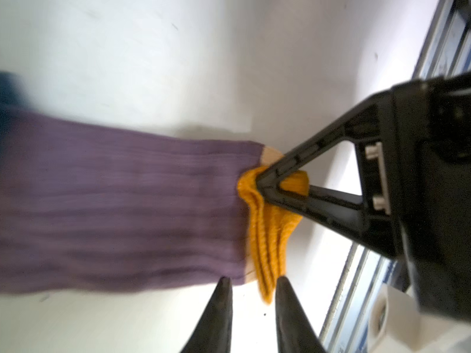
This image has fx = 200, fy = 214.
[request] What's the along-axis gap between the gripper tips and the purple sock located at [110, 199]? No need to be exact. Don't use digits.
[reply] three centimetres
[request] The gripper needs to line up with the purple sock located at [110, 199]; what side-to-side move does that take? No need to be exact. Don't use digits.
[reply] left seven centimetres
[request] which way in the cam pic up or down so the jaws face the purple sock located at [110, 199]
[reply] up
